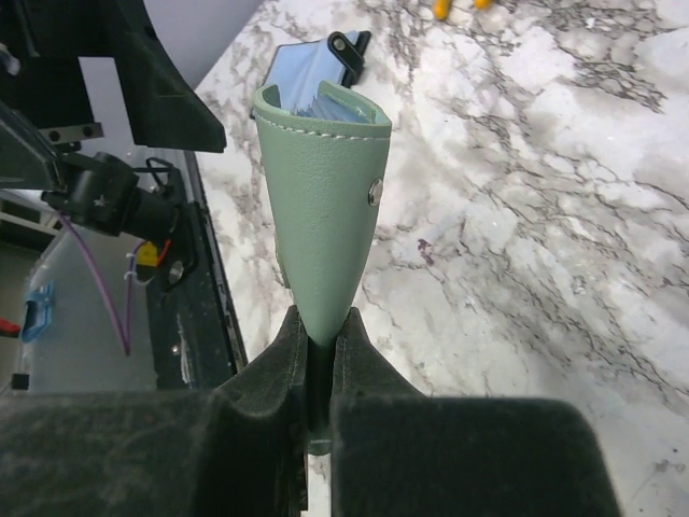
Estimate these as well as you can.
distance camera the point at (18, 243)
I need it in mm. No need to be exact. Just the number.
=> 2502
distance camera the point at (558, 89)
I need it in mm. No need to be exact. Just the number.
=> 297
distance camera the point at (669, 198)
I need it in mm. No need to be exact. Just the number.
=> 236
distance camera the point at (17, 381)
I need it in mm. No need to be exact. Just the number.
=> 756
